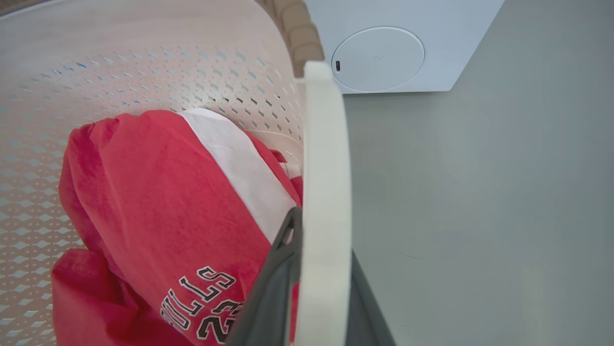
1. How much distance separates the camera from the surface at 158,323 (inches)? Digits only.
6.3
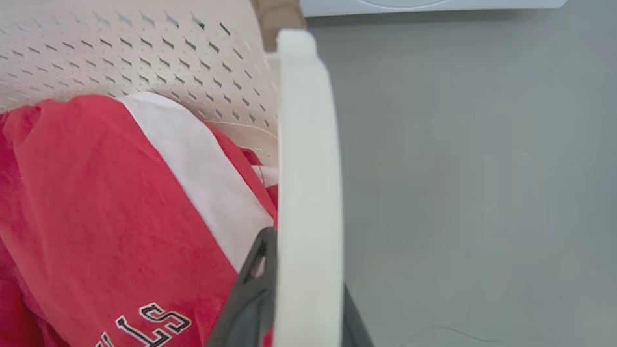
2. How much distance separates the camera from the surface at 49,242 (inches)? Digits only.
5.6
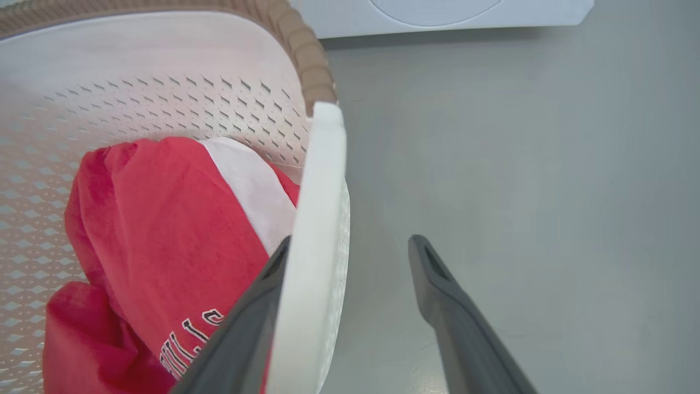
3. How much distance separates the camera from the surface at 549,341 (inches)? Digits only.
7.0
